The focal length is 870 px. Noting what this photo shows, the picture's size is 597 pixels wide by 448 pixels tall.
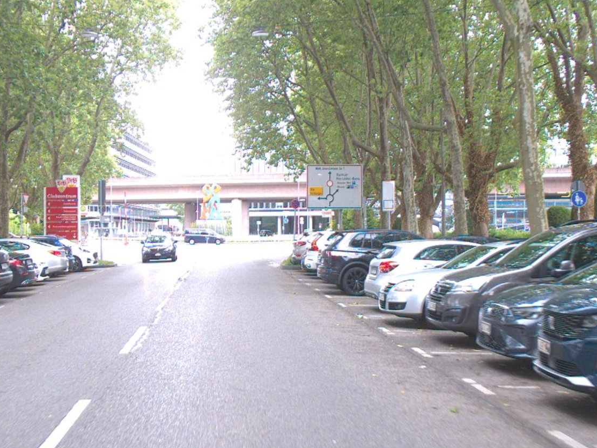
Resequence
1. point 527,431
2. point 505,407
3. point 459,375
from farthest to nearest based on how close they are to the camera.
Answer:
point 459,375, point 505,407, point 527,431

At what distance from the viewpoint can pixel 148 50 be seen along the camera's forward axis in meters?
53.4

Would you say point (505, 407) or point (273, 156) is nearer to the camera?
point (505, 407)

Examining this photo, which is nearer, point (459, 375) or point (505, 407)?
point (505, 407)

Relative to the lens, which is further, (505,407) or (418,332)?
(418,332)

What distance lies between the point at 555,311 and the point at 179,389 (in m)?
3.63

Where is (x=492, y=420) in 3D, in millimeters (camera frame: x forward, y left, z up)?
(7404, -1629, -1582)

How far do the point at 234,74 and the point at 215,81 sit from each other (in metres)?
4.90

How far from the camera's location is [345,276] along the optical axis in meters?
22.4

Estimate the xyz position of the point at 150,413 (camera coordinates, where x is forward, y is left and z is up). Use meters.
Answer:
(7.39, 1.27, -1.55)

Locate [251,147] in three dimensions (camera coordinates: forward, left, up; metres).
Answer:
(49.57, 2.69, 4.19)

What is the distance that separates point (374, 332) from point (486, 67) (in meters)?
43.6

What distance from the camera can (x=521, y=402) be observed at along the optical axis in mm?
8237

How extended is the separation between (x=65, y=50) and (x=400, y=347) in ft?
104

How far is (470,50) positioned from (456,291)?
41.1 meters

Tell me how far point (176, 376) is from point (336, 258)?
12997 mm

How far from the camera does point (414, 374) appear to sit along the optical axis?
9.79 metres

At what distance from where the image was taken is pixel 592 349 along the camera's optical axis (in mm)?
7373

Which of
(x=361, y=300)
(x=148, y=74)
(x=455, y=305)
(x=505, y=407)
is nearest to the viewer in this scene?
(x=505, y=407)

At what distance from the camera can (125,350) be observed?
440 inches

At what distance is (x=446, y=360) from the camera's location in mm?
10775

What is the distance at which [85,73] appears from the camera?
43.2 m

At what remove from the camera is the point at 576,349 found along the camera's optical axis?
7500 millimetres
